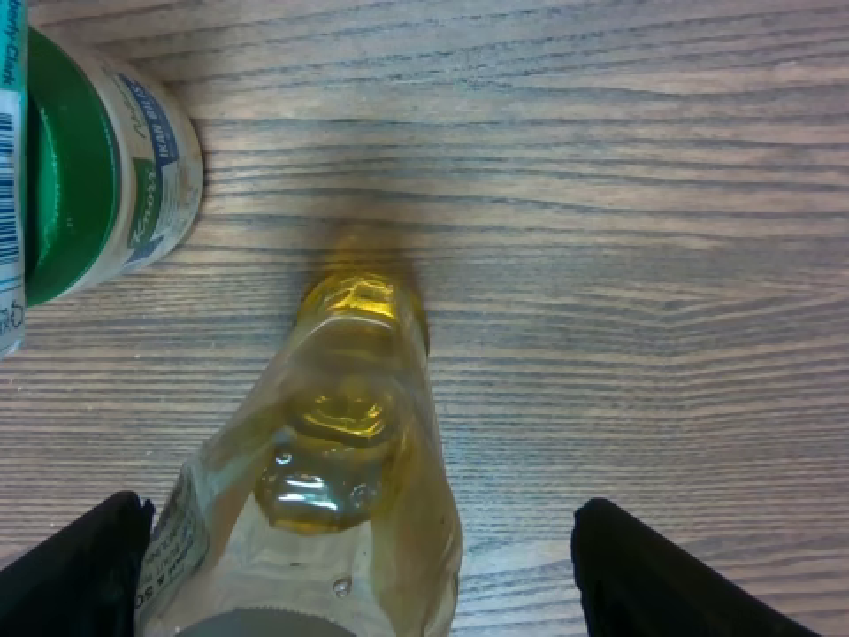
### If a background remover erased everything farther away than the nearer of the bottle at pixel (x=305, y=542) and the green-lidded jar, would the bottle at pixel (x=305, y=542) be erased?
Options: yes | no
no

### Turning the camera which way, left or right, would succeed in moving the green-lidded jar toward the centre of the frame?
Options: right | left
left

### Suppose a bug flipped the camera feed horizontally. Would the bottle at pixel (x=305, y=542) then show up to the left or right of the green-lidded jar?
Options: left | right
left

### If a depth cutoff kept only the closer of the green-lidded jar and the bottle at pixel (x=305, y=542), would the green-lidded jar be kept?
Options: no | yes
no

